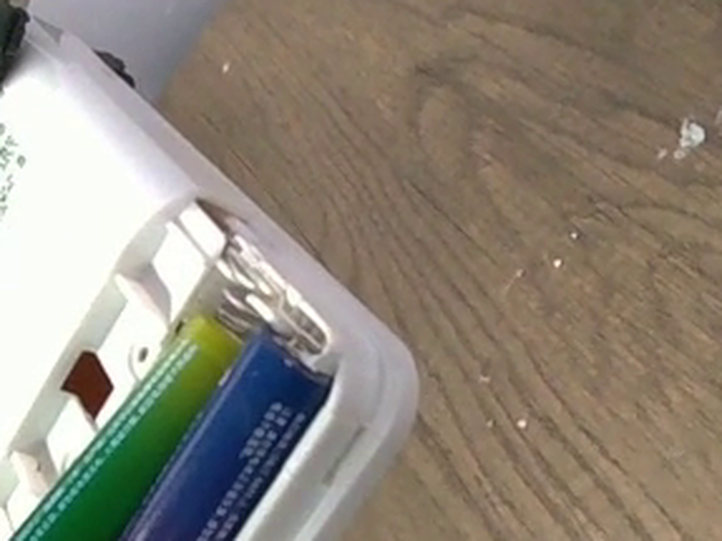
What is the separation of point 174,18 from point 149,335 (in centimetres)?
63.2

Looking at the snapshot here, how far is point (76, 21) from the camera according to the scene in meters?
0.668

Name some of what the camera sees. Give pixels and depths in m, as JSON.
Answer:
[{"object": "remote", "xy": [46, 230], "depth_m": 0.127}, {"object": "purple battery", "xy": [192, 529], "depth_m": 0.093}, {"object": "green battery", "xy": [101, 484], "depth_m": 0.099}]

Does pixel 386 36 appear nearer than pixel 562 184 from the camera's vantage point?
No

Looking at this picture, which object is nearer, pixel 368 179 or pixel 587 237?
pixel 587 237

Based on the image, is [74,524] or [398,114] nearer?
[74,524]

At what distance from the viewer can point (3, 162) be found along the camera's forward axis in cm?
14.5

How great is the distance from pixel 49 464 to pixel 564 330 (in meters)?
0.278

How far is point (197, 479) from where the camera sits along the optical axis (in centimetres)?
9.3

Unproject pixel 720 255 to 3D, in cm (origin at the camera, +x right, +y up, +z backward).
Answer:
(11.5, 0.5, -33.9)

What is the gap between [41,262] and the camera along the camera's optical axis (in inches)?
4.90

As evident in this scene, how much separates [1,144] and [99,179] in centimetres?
3.6

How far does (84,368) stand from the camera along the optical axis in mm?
114

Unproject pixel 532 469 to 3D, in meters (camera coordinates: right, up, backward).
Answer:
(0.060, -0.071, -0.360)

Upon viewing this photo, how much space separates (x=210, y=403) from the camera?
9.5 centimetres

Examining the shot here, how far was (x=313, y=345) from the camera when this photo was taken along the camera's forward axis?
3.70 inches

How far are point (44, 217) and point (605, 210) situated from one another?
28.0 cm

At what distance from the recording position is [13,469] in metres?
0.116
